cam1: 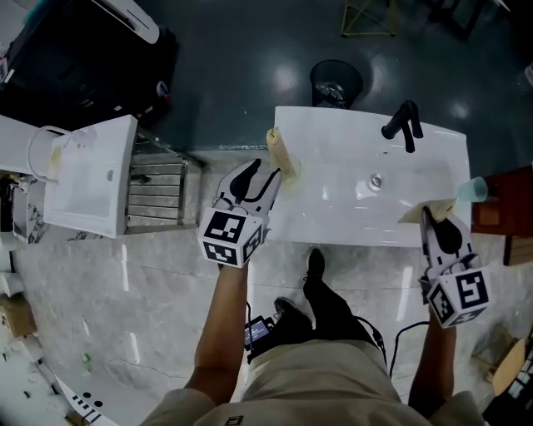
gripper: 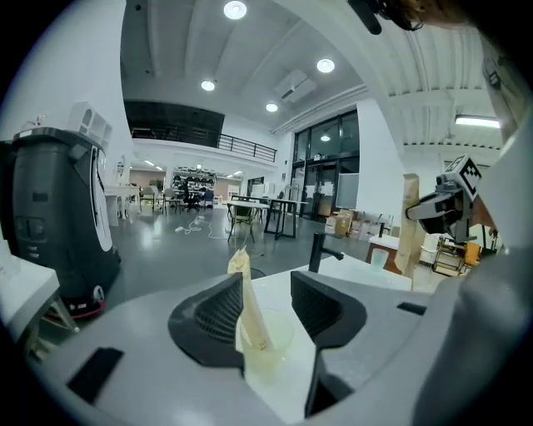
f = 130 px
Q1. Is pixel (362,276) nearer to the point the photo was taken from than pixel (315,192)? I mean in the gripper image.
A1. yes

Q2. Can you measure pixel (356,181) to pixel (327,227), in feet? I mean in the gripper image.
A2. about 6.7 ft

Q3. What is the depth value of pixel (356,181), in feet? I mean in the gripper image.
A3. about 12.4 ft

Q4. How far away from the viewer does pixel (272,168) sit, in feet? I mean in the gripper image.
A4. about 22.5 ft

